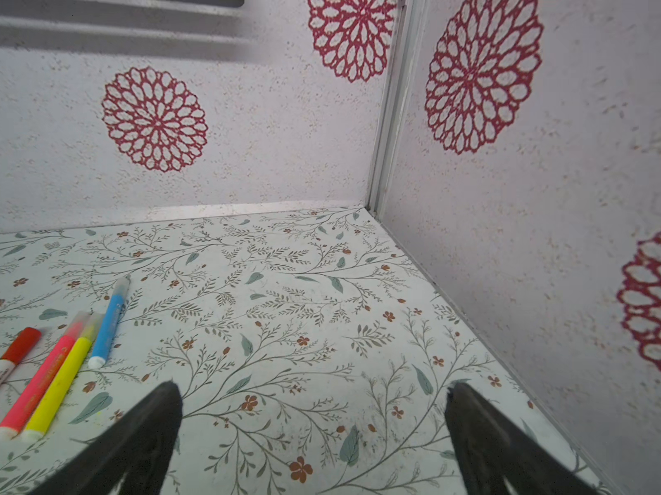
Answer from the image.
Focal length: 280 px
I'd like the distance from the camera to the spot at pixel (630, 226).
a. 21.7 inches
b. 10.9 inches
b. 10.9 inches
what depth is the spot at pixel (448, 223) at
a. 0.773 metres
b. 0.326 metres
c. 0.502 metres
c. 0.502 metres
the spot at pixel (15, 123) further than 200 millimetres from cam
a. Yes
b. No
a. Yes
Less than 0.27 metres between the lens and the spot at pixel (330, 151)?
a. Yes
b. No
b. No
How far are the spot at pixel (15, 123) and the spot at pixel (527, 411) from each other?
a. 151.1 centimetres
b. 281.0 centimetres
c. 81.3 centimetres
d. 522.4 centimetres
c. 81.3 centimetres
